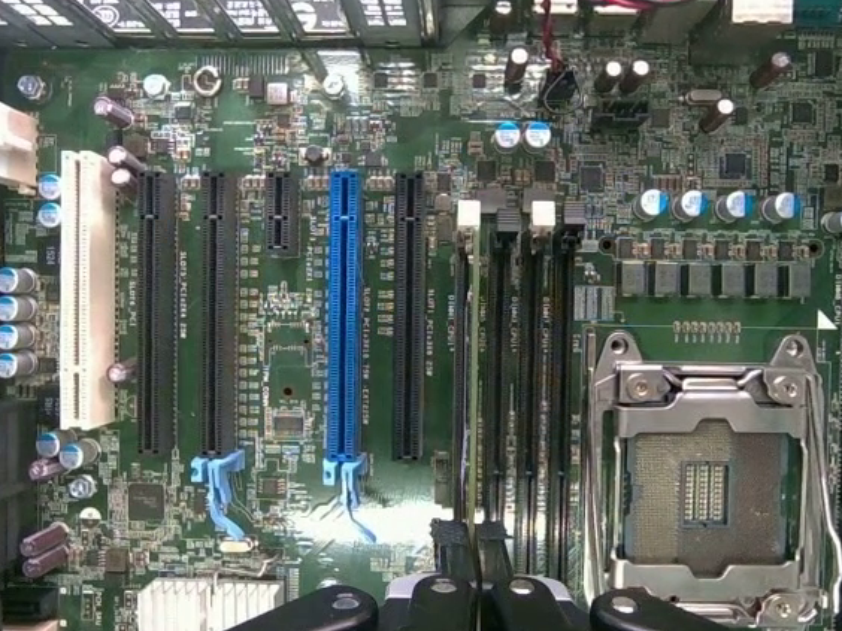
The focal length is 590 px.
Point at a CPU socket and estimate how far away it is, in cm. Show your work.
Pixel: (708, 497)
Edges: (587, 487), (831, 493)
Apparent size = √((831 − 587)² + (493 − 487)²) = 244 px
Real size ≈ 7.8 cm
Depth = focal length × real size ÷ apparent size = 590 × 7.8 ÷ 244 = 18.9 cm
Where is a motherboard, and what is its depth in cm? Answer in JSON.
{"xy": [363, 306], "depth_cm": 19.2}
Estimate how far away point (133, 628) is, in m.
0.20
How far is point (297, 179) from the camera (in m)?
0.19
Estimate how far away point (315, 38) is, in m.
0.19
